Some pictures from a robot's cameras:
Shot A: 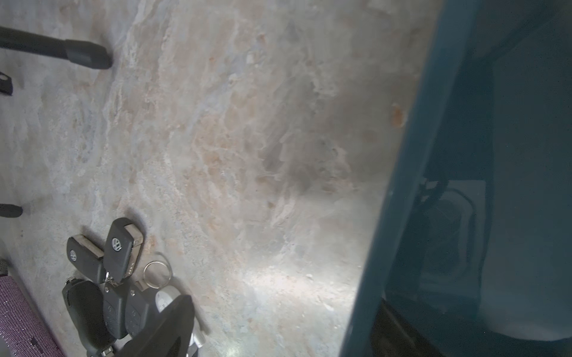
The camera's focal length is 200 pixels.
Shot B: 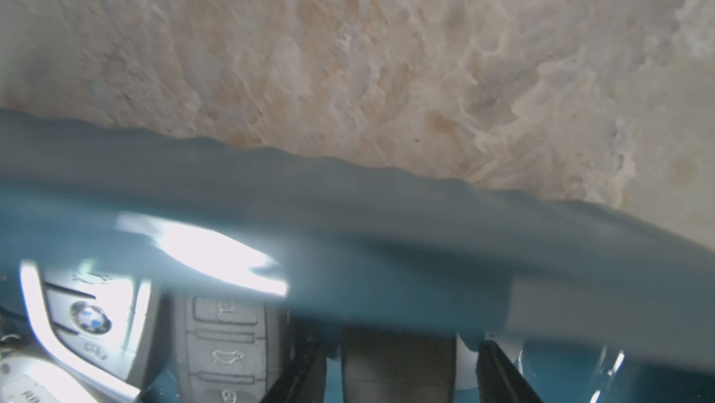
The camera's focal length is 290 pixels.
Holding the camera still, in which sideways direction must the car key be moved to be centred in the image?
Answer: Right.
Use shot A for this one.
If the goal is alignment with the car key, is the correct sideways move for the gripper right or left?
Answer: Left.
